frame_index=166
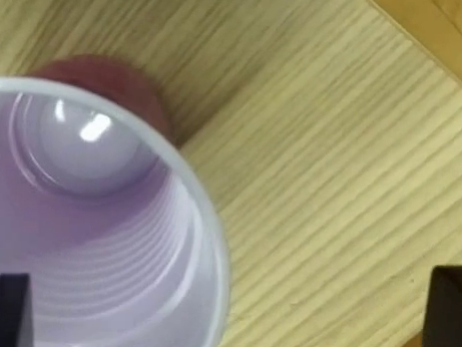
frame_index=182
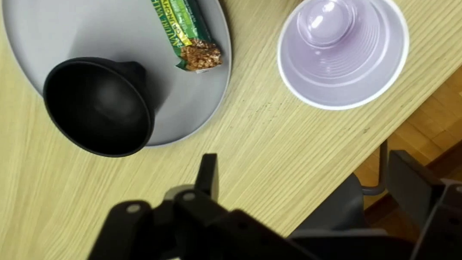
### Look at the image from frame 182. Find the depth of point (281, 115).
Approx. 15.4 inches

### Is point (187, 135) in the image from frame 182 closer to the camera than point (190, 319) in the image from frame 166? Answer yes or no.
No

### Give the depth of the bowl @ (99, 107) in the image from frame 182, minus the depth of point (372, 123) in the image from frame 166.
4.9 inches

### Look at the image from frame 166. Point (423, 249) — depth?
Approx. 11.4 inches

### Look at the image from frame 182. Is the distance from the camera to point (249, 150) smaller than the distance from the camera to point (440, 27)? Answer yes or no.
No

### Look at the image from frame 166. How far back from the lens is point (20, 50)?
Approx. 10.1 inches

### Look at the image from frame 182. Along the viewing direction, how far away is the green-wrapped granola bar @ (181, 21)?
Approx. 12.7 inches

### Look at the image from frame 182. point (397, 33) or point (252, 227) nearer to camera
Point (252, 227)

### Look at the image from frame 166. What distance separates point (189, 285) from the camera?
Approx. 7.4 inches

